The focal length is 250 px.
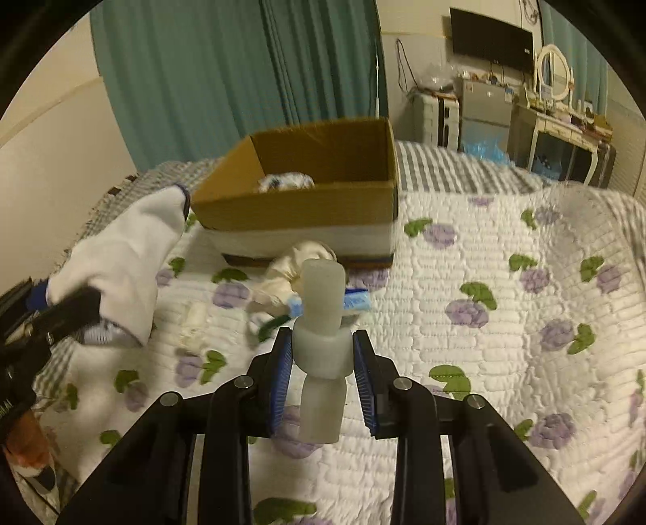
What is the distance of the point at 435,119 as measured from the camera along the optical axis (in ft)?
4.287

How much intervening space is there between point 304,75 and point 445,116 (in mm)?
1210

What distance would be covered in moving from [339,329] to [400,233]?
236 mm

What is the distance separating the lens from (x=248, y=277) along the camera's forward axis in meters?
0.304

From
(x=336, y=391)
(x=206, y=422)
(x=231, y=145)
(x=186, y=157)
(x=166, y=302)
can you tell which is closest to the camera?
(x=206, y=422)

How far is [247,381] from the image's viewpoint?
7.6 cm

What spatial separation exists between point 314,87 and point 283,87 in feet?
0.874

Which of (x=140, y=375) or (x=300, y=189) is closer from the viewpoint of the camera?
(x=300, y=189)

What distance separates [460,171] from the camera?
0.377m

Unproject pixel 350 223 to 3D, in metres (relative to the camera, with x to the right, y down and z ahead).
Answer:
(0.027, -0.043, 0.227)

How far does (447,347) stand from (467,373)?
0.109ft

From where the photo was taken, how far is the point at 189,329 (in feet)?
0.791

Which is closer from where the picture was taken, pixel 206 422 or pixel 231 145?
pixel 206 422

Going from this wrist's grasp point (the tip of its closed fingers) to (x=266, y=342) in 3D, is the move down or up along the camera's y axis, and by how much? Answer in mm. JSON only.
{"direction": "down", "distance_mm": 28}

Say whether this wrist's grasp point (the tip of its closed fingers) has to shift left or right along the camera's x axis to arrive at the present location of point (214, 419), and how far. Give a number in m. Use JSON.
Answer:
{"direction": "left", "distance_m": 0.031}

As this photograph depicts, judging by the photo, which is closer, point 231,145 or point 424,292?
point 424,292

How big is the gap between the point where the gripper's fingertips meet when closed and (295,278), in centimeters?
12.4

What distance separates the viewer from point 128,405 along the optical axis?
7.87 inches

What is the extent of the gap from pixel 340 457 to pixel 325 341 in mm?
129

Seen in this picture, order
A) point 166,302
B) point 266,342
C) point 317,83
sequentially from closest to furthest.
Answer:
point 266,342 → point 166,302 → point 317,83

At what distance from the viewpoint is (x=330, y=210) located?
217 mm

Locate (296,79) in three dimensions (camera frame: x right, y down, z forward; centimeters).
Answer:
(-20.9, -163.1, 166.1)

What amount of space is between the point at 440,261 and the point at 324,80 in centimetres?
209.8

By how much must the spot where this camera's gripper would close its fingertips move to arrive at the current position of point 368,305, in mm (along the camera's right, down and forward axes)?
(41, -5, 92)

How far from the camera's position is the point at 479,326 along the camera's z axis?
0.214 meters

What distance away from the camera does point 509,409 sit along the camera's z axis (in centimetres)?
14.9

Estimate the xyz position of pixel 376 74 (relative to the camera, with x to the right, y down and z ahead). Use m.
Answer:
(0.445, -1.590, 1.513)
